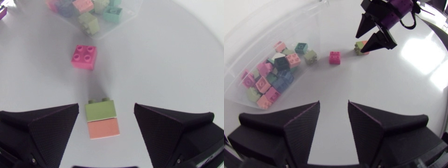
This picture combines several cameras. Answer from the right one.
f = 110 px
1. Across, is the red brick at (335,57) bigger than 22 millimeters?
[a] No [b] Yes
b
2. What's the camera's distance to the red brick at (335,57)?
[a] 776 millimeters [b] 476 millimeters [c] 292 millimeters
c
